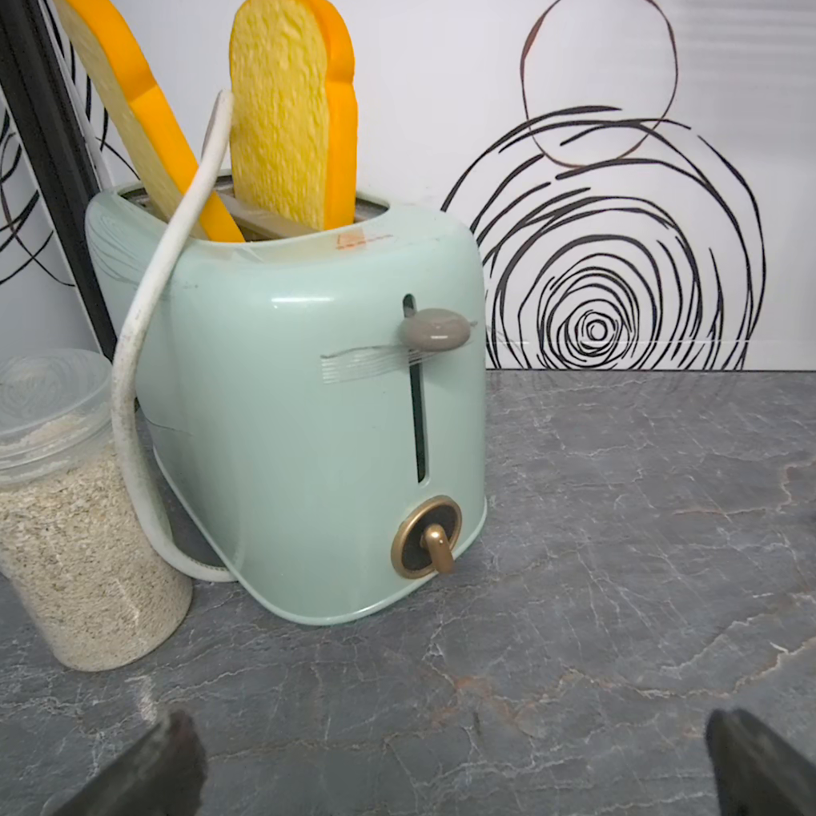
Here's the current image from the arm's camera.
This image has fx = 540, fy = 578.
Input: Considering only vertical motion in the image, which direction moves the gripper toward the mint toaster?
Output: up
Input: Which sideways direction should the gripper take to line up with the mint toaster?
Output: left
Input: Are the robot's fingers to the left of the plastic jar? (Y/N)
Output: N.
